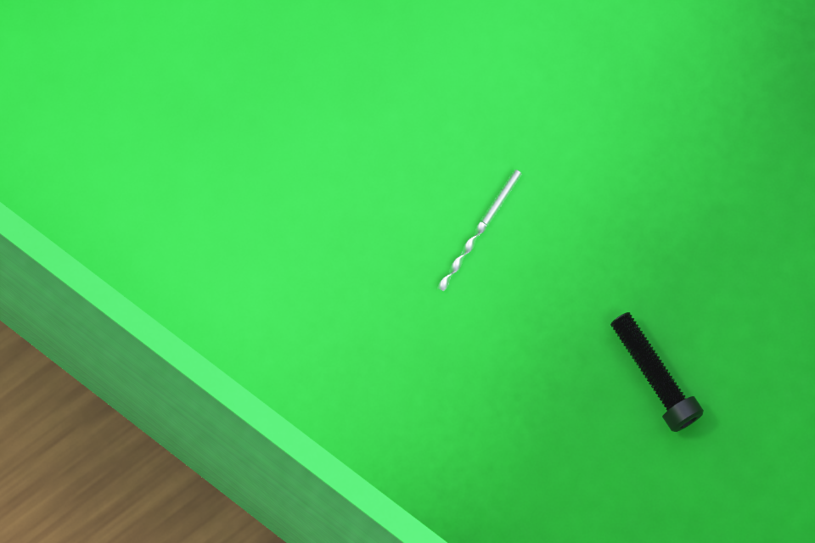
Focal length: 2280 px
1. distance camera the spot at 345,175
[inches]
30.7 inches
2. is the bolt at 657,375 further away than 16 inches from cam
yep
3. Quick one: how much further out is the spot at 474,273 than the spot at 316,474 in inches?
9.4 inches
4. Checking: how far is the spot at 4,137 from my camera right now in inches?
31.1 inches
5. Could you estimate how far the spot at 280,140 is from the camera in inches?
30.9 inches
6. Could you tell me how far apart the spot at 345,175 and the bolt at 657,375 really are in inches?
5.0 inches
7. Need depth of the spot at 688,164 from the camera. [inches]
30.5 inches
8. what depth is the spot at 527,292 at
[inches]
30.1 inches
